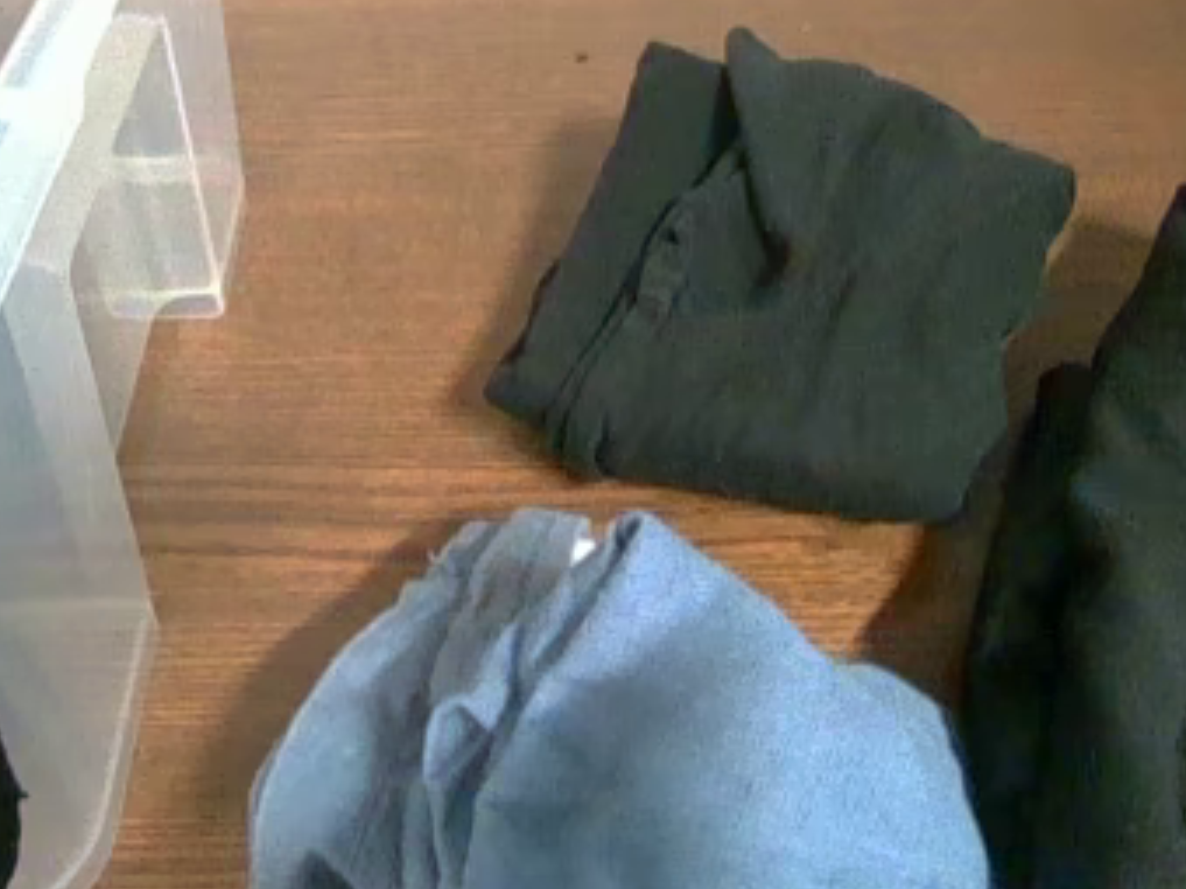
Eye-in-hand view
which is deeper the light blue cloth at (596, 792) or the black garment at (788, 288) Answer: the black garment
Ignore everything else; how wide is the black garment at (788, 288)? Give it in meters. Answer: around 0.117 m
